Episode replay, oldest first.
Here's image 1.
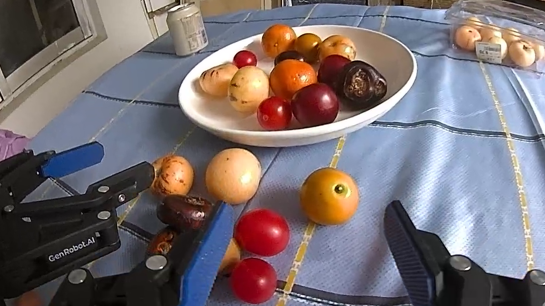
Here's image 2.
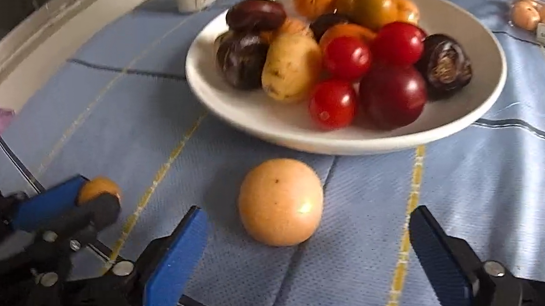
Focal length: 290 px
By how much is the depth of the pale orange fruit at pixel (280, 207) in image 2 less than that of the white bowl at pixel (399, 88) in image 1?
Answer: 0.120 m
